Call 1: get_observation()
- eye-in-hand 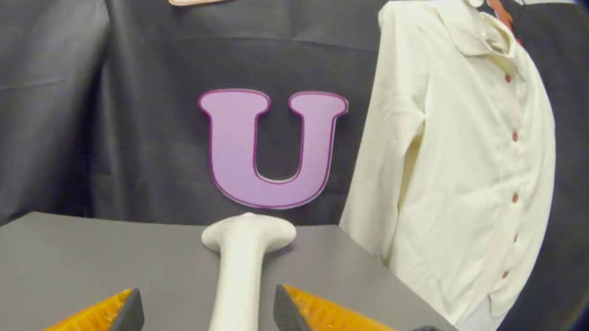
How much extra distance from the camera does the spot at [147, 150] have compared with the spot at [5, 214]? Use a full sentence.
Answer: Along the optical axis, the spot at [147, 150] is offset behind the spot at [5, 214] by 29.8 centimetres.
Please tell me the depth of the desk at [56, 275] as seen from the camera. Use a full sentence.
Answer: From the lens, the desk at [56, 275] is about 18.7 centimetres away.
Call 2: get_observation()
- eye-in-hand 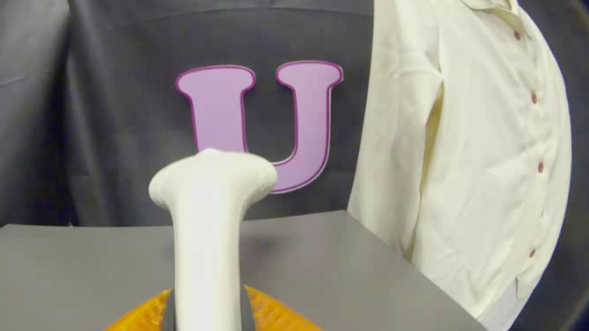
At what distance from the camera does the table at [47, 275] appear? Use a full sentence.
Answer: The scene depth at the table at [47, 275] is 17.6 centimetres.
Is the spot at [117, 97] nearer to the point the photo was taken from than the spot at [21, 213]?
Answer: nope
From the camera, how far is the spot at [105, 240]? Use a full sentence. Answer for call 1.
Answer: Along the camera's viewing axis, the spot at [105, 240] is 29.1 centimetres out.
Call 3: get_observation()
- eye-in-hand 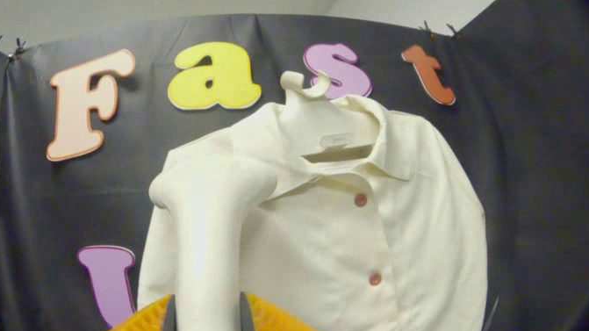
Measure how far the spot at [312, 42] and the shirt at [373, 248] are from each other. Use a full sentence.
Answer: The shirt at [373, 248] lies at a distance from the spot at [312, 42] of about 77.5 centimetres.
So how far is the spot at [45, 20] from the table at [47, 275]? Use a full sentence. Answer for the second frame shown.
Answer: The 3D distance between the spot at [45, 20] and the table at [47, 275] comes to 51.0 centimetres.
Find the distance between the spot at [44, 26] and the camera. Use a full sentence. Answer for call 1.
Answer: The distance between the lens and the spot at [44, 26] is 32.2 centimetres.
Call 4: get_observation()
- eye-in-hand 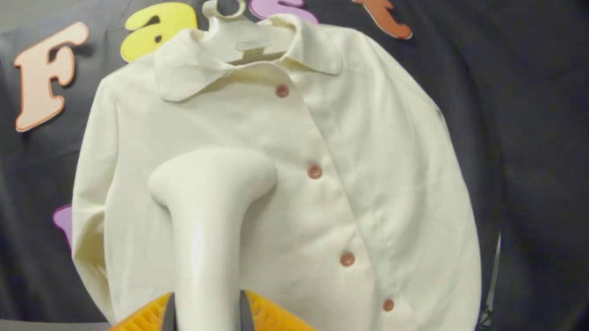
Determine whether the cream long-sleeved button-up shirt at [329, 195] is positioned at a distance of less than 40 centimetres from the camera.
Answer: yep
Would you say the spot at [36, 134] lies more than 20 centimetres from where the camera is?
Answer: yep
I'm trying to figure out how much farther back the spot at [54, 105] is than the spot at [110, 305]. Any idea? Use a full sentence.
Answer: The spot at [54, 105] is farther from the camera than the spot at [110, 305] by 30.5 centimetres.
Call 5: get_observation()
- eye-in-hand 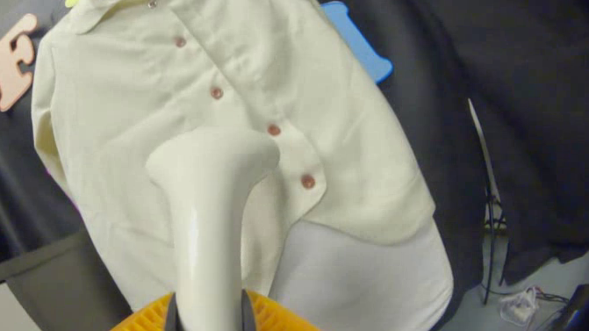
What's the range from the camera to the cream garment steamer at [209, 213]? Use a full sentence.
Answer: The scene depth at the cream garment steamer at [209, 213] is 13.4 centimetres.
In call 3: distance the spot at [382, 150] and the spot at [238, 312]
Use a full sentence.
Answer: Taking depth into account, the spot at [382, 150] and the spot at [238, 312] are 26.3 centimetres apart.
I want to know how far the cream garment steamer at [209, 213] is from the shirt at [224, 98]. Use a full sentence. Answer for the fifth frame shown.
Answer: The distance separating the cream garment steamer at [209, 213] and the shirt at [224, 98] is roughly 21.2 centimetres.
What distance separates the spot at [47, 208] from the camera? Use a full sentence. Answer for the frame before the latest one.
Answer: In camera coordinates, the spot at [47, 208] has a depth of 47.4 centimetres.
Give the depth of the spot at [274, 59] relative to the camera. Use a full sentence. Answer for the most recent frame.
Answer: Looking through the camera, the spot at [274, 59] is about 33.8 centimetres away.
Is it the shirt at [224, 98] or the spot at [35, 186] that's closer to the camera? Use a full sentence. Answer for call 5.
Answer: Comparing the shirt at [224, 98] and the spot at [35, 186], the smaller distance from the camera belongs to the shirt at [224, 98].
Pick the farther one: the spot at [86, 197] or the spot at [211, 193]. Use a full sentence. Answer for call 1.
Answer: Of the two, the spot at [86, 197] and the spot at [211, 193], the farther is the spot at [211, 193].
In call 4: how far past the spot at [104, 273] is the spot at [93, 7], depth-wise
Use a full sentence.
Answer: The spot at [93, 7] is more remote from the camera than the spot at [104, 273] by 40.8 centimetres.
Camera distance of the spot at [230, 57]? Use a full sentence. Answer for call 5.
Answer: Along the camera's viewing axis, the spot at [230, 57] is 32.7 centimetres out.
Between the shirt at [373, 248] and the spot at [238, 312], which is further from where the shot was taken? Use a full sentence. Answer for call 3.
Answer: Comparing the shirt at [373, 248] and the spot at [238, 312], the more distant object is the shirt at [373, 248].
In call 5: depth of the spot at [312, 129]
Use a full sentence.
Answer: Looking through the camera, the spot at [312, 129] is about 33.0 centimetres away.
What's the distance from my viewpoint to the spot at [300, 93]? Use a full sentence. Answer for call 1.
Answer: The spot at [300, 93] sits 60.9 centimetres from the camera.
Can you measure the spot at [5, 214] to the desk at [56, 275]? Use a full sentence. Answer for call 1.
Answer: The distance from the spot at [5, 214] to the desk at [56, 275] is 23.8 centimetres.
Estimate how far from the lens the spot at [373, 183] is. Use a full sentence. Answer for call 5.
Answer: The camera sees the spot at [373, 183] at a depth of 32.4 centimetres.
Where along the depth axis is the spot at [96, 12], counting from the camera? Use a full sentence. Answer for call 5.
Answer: The camera sees the spot at [96, 12] at a depth of 29.0 centimetres.
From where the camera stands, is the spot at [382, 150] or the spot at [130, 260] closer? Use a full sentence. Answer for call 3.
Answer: Between the spot at [130, 260] and the spot at [382, 150], the nearer to the camera turns out to be the spot at [382, 150].
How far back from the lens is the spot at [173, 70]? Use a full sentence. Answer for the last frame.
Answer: The photo places the spot at [173, 70] at a depth of 30.9 centimetres.
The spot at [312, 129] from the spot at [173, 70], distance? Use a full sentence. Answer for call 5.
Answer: A straight line from the spot at [312, 129] to the spot at [173, 70] would be 18.6 centimetres long.
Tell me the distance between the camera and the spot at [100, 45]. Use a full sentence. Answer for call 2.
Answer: Relative to the camera, the spot at [100, 45] sits at a depth of 43.1 centimetres.
